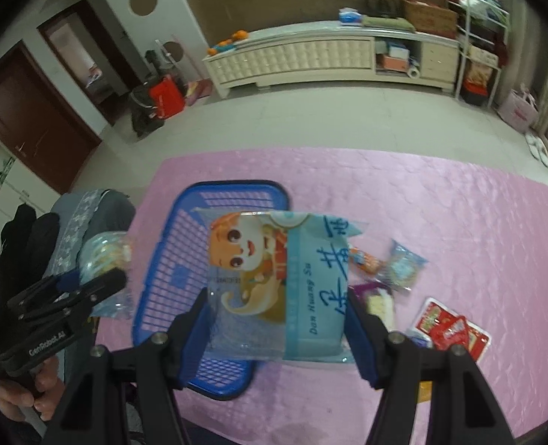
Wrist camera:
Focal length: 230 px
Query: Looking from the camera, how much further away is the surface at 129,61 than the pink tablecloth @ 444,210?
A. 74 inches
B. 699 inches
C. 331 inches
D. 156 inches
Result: A. 74 inches
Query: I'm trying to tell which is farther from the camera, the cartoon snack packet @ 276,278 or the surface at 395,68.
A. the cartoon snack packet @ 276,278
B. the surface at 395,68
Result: B. the surface at 395,68
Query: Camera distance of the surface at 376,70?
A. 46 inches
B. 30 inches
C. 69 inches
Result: A. 46 inches
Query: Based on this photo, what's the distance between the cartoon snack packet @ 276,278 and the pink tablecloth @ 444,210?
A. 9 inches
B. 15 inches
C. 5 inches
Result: B. 15 inches
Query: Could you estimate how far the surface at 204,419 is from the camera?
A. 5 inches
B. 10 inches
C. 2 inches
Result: B. 10 inches
